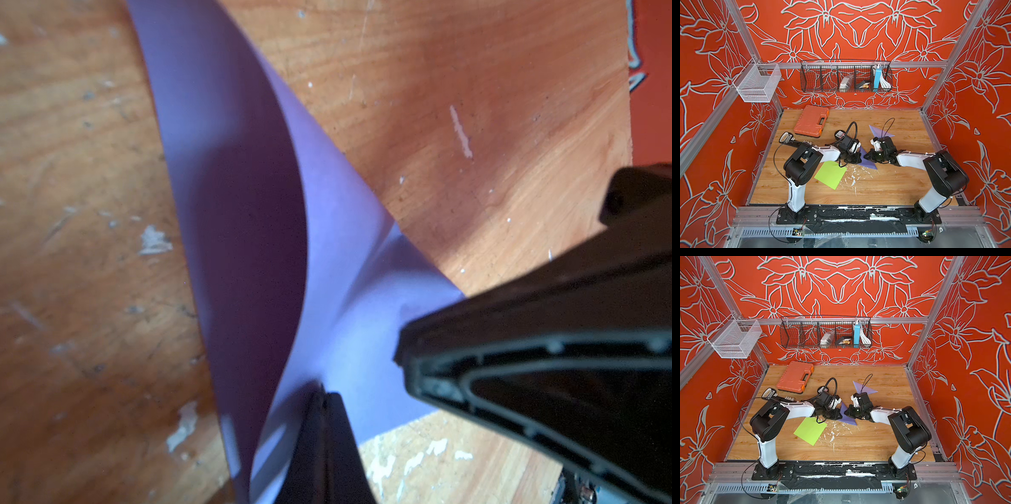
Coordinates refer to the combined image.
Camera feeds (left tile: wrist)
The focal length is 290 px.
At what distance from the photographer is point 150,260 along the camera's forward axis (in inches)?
2.60

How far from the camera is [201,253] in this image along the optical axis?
7.2 centimetres

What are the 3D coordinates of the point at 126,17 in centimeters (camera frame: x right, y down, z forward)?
(-4.6, -4.9, 6.0)

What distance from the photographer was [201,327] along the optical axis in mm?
74

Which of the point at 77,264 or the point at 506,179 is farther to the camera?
the point at 506,179

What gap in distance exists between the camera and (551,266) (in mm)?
71

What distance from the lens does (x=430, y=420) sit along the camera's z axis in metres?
0.141

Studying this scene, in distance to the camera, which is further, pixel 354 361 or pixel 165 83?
pixel 354 361

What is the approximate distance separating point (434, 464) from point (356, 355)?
8.5 centimetres

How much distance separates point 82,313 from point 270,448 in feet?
0.201

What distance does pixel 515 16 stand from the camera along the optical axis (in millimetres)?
172

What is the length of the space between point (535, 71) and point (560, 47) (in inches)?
2.13

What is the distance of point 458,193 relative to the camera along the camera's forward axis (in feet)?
0.473

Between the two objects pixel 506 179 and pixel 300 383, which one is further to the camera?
pixel 506 179

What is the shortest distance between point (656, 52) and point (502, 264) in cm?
45.9

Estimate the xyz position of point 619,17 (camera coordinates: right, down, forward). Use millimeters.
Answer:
(309, -240, 319)

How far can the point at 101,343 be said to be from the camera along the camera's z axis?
0.061 m
